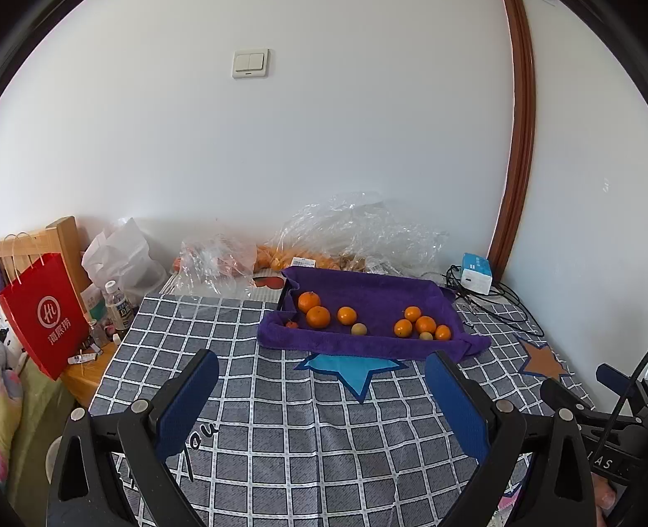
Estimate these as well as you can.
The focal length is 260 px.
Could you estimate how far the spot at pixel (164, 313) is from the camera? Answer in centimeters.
40.6
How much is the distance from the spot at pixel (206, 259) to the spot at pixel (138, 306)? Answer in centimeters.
24.6
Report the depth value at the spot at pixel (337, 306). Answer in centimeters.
49.5
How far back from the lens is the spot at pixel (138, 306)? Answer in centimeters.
51.2
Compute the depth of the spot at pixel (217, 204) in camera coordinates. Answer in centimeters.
62.3
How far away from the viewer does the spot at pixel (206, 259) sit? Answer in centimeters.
50.4
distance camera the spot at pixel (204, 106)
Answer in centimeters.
50.6
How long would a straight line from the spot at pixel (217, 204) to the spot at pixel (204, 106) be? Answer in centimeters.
27.2
